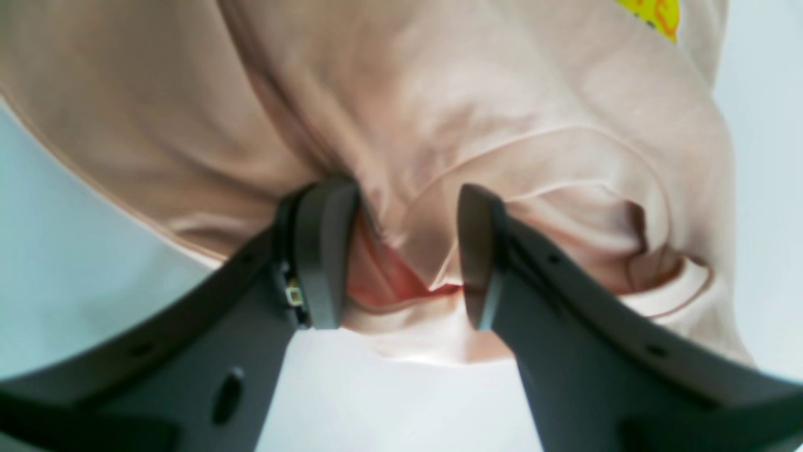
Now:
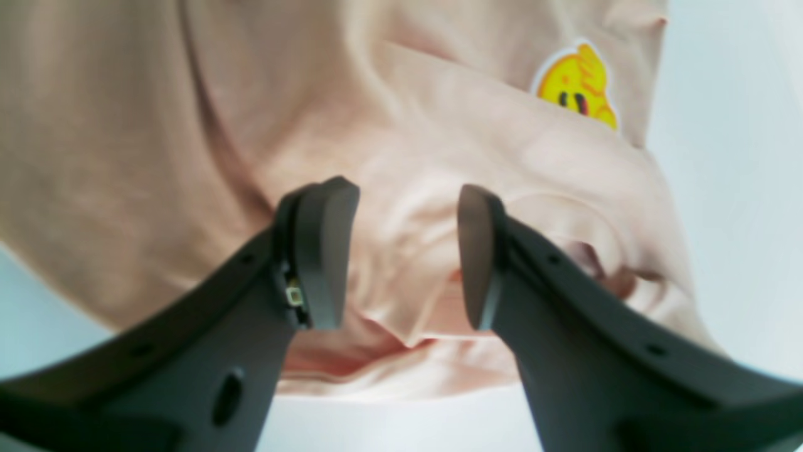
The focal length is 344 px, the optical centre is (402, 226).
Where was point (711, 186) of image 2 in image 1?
[772, 167]
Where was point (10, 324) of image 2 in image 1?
[25, 224]
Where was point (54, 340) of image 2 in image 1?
[76, 248]
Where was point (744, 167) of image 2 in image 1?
out of view
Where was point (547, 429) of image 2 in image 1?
on the gripper
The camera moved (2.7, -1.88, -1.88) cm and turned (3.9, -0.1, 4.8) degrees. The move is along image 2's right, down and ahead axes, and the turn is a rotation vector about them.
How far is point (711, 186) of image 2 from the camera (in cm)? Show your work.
In image 1: (772, 167)
Lens distortion: too large to triangulate
Depth by eye ~ 29.1 cm
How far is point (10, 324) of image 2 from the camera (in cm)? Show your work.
In image 1: (25, 224)
Lens distortion: too large to triangulate
Depth by eye ~ 11.6 cm
